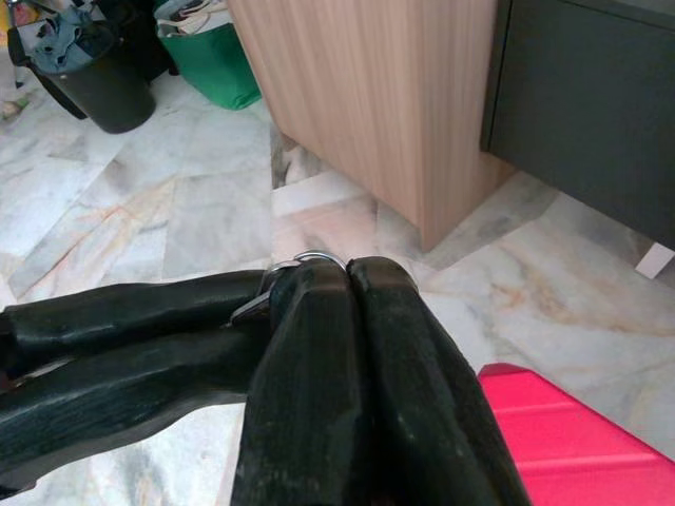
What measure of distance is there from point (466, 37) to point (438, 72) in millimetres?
66

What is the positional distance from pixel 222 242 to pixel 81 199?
23.74 inches

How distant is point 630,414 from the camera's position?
29.88 inches

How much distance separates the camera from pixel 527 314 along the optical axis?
2.903 feet

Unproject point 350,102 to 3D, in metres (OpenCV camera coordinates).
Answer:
(0.032, -0.281, 0.816)

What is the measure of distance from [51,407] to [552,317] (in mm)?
944

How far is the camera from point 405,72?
622 mm

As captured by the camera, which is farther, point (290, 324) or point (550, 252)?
point (550, 252)

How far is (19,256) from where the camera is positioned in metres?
1.334

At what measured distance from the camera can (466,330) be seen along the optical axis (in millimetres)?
894

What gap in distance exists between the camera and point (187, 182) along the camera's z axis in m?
1.332

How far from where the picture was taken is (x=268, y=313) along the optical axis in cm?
8.8

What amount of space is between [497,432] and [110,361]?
2.99 inches

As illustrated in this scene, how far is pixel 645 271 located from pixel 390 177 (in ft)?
1.843

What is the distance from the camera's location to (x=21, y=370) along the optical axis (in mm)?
90

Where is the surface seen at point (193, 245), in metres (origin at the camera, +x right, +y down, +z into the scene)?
(-0.392, -0.010, 1.186)

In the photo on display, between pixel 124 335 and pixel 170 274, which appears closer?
pixel 124 335

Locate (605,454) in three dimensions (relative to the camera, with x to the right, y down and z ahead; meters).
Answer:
(0.240, 0.182, 0.371)

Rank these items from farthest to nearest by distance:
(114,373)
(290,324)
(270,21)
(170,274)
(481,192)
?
(170,274), (481,192), (270,21), (114,373), (290,324)

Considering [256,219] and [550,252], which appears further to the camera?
[256,219]

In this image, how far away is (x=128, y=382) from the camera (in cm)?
8.4

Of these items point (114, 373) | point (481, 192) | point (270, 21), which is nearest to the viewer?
point (114, 373)

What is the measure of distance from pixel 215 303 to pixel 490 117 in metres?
0.807
